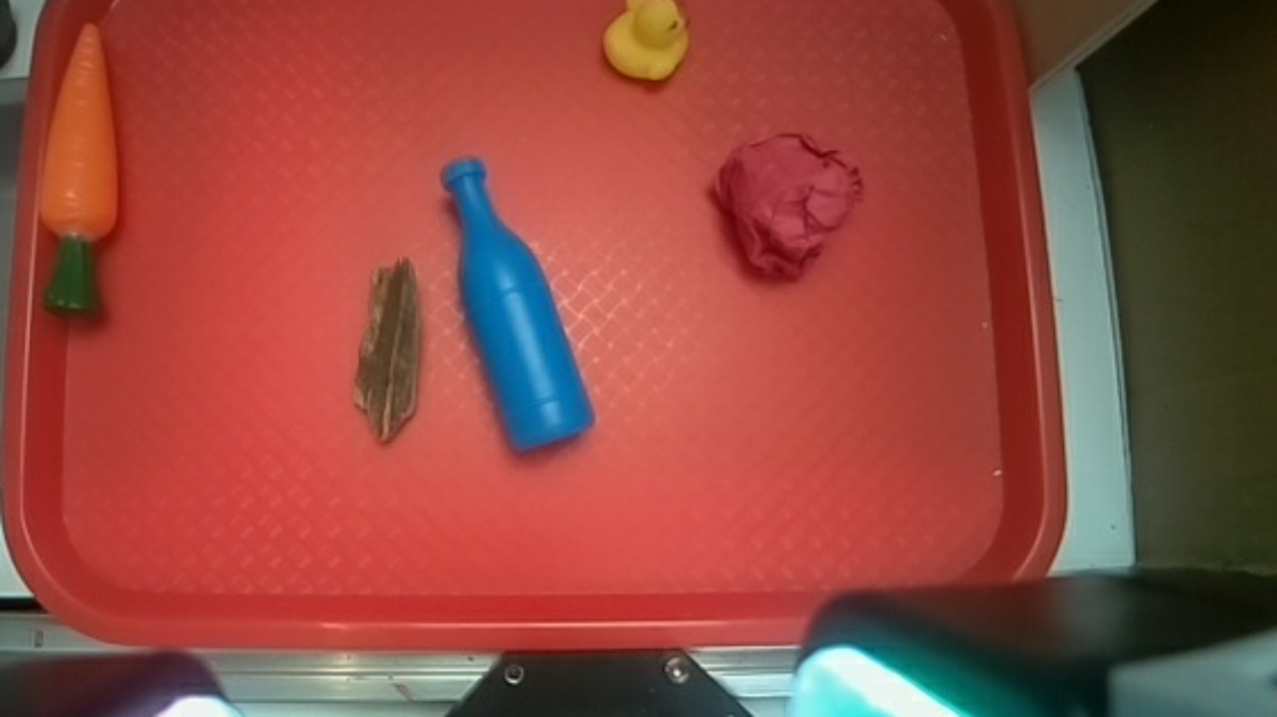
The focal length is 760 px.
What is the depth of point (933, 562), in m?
0.296
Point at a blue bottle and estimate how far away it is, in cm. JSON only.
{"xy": [512, 309], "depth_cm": 28.5}
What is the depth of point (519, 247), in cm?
29.3
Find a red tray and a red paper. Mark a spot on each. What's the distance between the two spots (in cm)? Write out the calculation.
Red tray: at (519, 565), depth ≈ 29.5 cm
Red paper: at (786, 204), depth ≈ 29.4 cm
Gap across the image ≈ 17.7 cm
Depth gap = 29.5 − 29.4 = 0.1 cm
Straight-line distance = √(gap across the image² + depth gap²) = √(17.7² + 0.1²) = 17.7 cm
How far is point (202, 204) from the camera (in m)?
0.308
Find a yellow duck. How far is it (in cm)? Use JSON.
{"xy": [643, 39], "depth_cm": 30.5}
